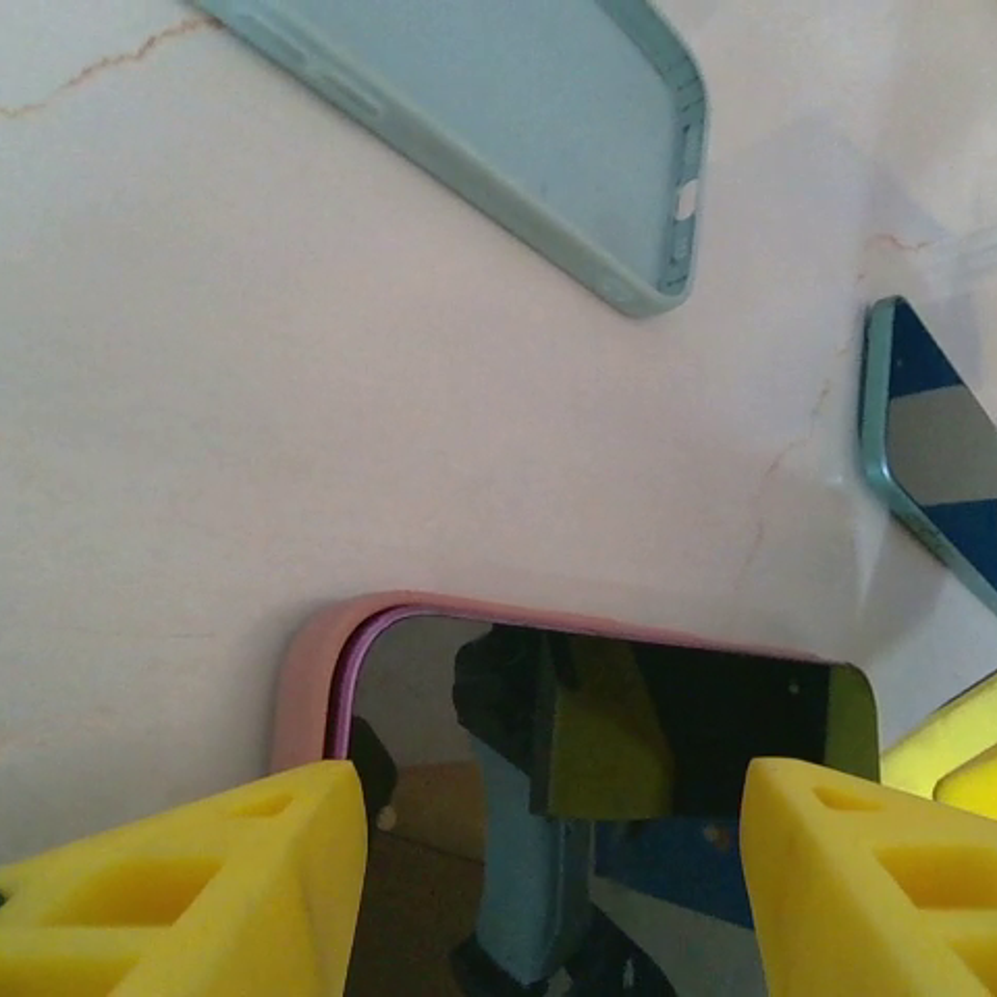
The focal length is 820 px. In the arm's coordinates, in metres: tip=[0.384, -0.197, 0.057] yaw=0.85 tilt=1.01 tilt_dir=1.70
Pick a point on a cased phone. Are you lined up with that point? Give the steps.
Cased phone: at (601, 707)
Spot straight below the gripper: (414, 786)
Error right in the image ≈ 0.036 m
Error up in the image ≈ 0.010 m
Image right, in the arm's axes = (cos(yaw), sin(yaw)) = (cos(0.85), sin(0.85)) = (0.660, 0.751)
Image up, in the arm's axes = (-sin(yaw), cos(yaw)) = (-0.751, 0.660)
Move = error right × image right + error up × image up = 0.036 × (0.660, 0.751) + 0.010 × (-0.751, 0.660) = (0.016, 0.034) m
Target = tip + move = (0.384, -0.197) + (0.016, 0.034) = (0.400, -0.163) m
Length of the move = √(0.016² + 0.034²) = 0.038 m
Lined up (within 0.02 m)? 0.038 ≥ 0.02, so no
